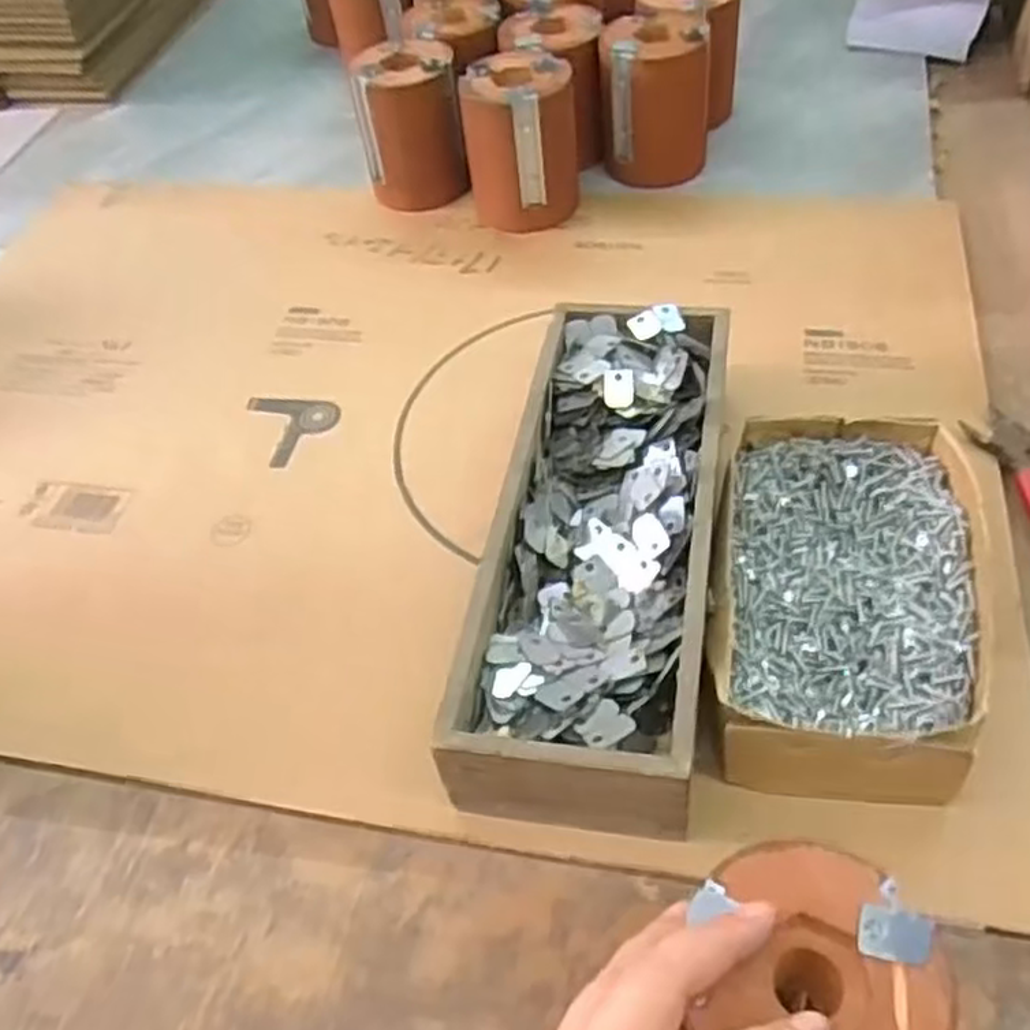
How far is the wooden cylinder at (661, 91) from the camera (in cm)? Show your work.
Edge pixels: (653, 14), (653, 188)
Actual size ≈ 13.1 cm
Size in pixels = 188 − 14 = 174 px
Focal length ≈ 930 px
Depth = focal length × actual size ÷ size in pixels = 930 × 13.1 ÷ 174 = 70.0 cm
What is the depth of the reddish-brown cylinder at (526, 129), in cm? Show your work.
Edge pixels: (511, 51), (533, 231)
Actual size ≈ 13.1 cm
Size in pixels = √((533 − 511)² + (231 − 51)²) = 181 px
Depth = focal length × actual size ÷ size in pixels = 930 × 13.1 ÷ 181 = 67.3 cm
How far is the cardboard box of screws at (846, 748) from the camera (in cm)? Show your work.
Edge pixels: (841, 418), (841, 800)
Actual size ≈ 17.5 cm
Size in pixels = 800 − 418 = 382 px
Depth = focal length × actual size ÷ size in pixels = 930 × 17.5 ÷ 382 = 42.6 cm
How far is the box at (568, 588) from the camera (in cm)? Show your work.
Edge pixels: (605, 305), (554, 825)
Actual size ≈ 25.7 cm
Size in pixels = √((605 − 554)² + (825 − 305)²) = 522 px
Depth = focal length × actual size ÷ size in pixels = 930 × 25.7 ÷ 522 = 45.8 cm
